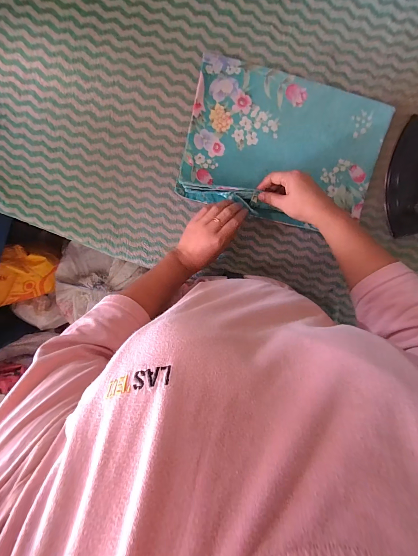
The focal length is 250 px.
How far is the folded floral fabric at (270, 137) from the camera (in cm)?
41.4
